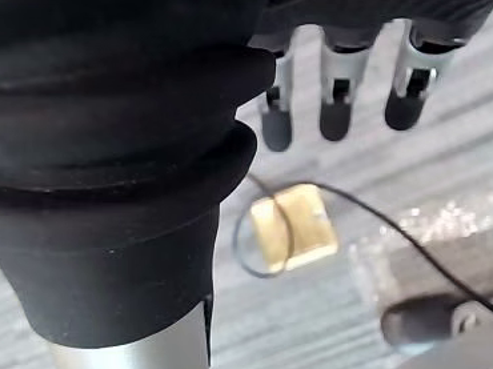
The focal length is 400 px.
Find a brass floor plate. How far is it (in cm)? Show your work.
Location: (315, 240)
Edges: (280, 192), (306, 262)
Apparent span = √((306 - 280)² + (262 - 192)²) = 75 px
Physical span ≈ 11.0 cm
Depth = focal length × physical span / apparent span = 400 × 11.0 / 75 = 58.7 cm
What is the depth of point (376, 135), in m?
0.626
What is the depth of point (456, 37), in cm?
11.4
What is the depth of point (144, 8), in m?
0.046
